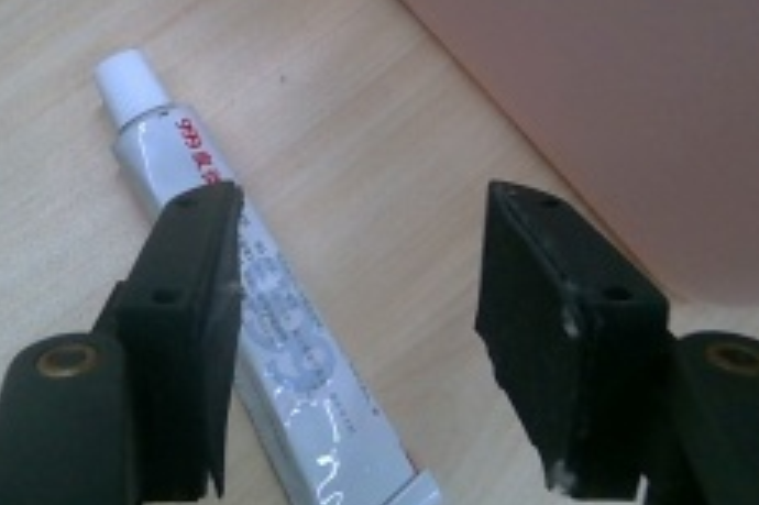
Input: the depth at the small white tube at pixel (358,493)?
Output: 16.0 cm
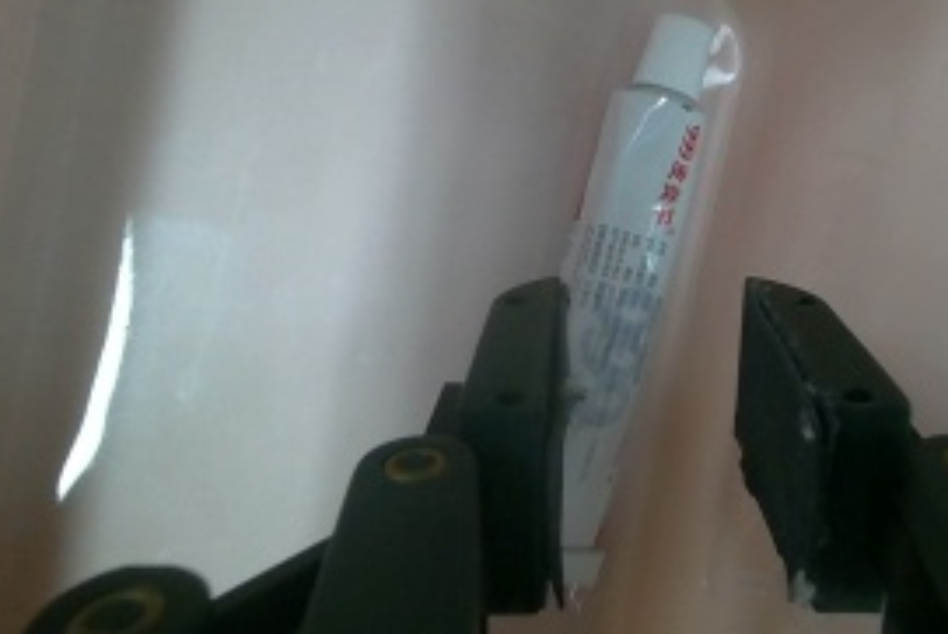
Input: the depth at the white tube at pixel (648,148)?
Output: 16.8 cm
